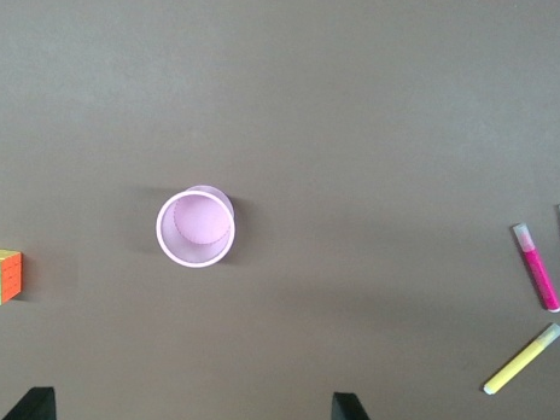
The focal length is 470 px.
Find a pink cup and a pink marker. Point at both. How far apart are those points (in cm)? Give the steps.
Pink cup: at (194, 226), depth ~ 62.5 cm
Pink marker: at (537, 274), depth ~ 61.2 cm
Offset across the image ~ 45.7 cm
Depth offset = 62.5 - 61.2 = 1.3 cm
Distance = sqrt(offset across the image**2 + depth offset**2) = sqrt(45.7**2 + 1.3**2) = 45.7 cm
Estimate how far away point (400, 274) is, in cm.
63.1
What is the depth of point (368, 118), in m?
0.591
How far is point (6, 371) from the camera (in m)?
0.700
